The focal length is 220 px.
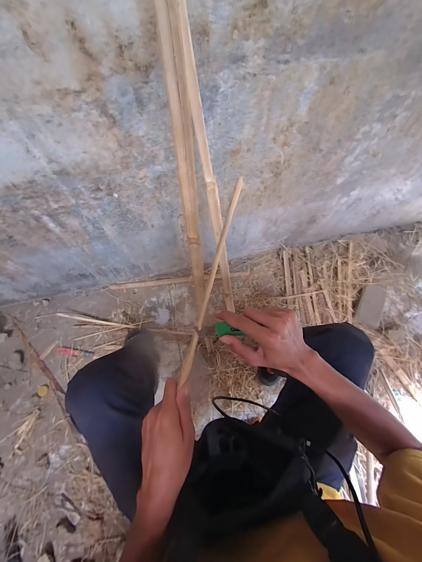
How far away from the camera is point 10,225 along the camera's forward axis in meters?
0.67

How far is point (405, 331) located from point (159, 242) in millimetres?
1108

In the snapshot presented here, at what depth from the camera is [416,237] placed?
1.16m

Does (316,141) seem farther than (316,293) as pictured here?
No

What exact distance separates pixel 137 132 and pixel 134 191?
0.569ft

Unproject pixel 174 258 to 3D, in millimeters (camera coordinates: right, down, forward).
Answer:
(-172, -109, 1039)

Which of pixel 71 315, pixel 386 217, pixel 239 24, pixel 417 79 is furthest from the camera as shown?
pixel 386 217

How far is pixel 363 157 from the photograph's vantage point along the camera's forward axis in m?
0.73

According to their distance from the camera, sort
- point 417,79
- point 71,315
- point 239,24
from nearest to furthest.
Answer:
point 239,24, point 417,79, point 71,315

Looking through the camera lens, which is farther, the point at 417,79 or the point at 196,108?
the point at 417,79

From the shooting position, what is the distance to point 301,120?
22.95 inches

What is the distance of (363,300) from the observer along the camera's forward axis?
3.176ft

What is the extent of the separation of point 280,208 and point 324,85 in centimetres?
39.6

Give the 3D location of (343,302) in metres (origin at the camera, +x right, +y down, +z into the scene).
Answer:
(0.599, 0.097, 0.985)

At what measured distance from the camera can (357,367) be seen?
17.05 inches

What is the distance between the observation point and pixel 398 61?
0.51 metres

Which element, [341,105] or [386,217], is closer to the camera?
[341,105]

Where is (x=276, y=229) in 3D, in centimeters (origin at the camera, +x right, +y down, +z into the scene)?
(30.0, -23.3, 99.8)

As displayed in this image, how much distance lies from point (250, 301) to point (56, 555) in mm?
1070

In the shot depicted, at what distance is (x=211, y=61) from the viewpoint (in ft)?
1.44

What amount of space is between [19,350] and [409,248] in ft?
6.26

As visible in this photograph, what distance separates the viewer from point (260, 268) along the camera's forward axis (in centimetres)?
111.3

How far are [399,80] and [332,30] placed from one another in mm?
237
